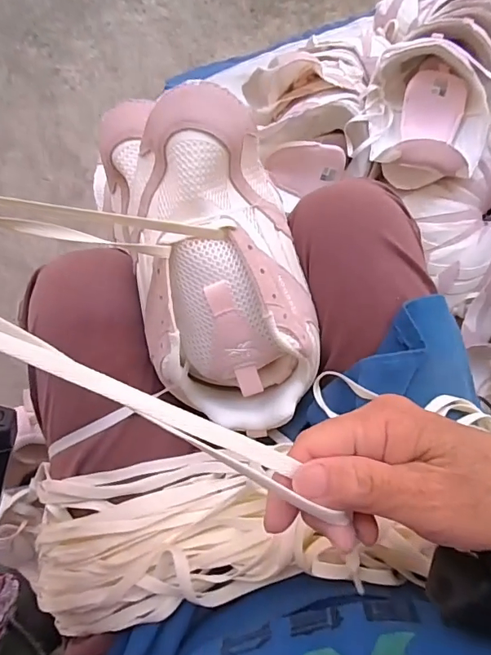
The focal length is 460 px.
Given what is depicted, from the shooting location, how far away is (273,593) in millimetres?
300

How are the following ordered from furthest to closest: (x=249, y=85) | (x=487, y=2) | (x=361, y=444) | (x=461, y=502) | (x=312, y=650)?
(x=249, y=85), (x=487, y=2), (x=312, y=650), (x=361, y=444), (x=461, y=502)

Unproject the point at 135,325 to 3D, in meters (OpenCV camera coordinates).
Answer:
(-0.083, -0.002, 0.344)

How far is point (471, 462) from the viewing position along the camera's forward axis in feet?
0.604

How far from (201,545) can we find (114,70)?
101.2 cm

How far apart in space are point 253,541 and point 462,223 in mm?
578

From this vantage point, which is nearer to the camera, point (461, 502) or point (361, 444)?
point (461, 502)

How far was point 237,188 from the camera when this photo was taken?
323mm

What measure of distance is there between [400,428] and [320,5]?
1124 millimetres

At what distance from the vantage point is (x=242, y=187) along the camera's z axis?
1.069 ft

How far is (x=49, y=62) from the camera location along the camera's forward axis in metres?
0.998

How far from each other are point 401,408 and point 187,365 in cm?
18.1

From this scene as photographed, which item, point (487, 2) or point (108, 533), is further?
point (487, 2)

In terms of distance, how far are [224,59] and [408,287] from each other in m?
0.871

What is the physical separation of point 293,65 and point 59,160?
1.628 feet

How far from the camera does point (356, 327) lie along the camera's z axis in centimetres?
33.0

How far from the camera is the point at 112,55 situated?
3.294 ft

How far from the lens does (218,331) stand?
313 millimetres

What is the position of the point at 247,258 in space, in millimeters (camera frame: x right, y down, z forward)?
(1, -45, 301)

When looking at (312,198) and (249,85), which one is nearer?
(312,198)

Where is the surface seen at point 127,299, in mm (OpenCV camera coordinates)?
(-89, -21, 345)

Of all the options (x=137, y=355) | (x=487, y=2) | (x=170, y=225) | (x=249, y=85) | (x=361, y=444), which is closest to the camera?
(x=361, y=444)

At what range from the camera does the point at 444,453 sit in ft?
0.613
